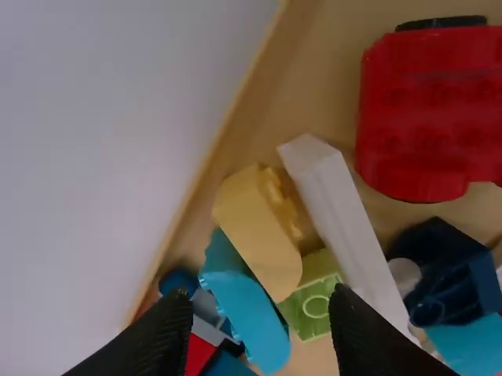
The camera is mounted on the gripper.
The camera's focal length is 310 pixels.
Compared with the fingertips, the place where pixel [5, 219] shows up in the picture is higher.
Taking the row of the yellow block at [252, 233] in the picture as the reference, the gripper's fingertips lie below it.
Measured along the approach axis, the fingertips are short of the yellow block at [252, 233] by 21 mm.
